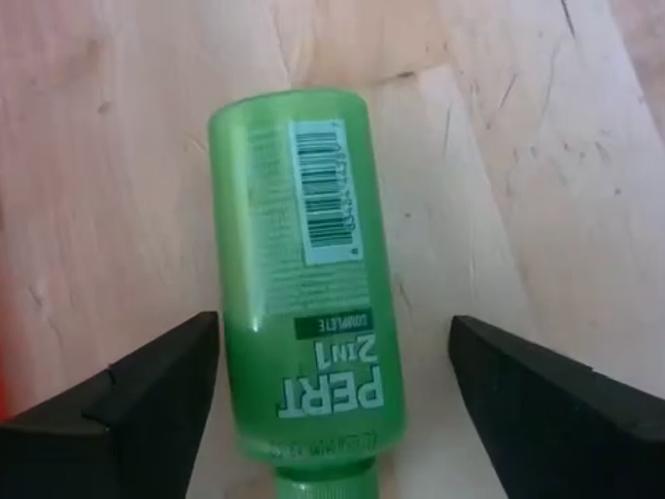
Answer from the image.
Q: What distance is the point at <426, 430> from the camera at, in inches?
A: 4.4 inches
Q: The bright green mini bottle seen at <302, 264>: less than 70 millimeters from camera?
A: nope
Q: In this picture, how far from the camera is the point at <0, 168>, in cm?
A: 11.8 centimeters
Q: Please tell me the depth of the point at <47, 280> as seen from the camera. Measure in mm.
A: 115 millimeters
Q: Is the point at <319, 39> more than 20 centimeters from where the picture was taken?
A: nope
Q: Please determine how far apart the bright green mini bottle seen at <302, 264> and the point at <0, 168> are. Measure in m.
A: 0.095 meters
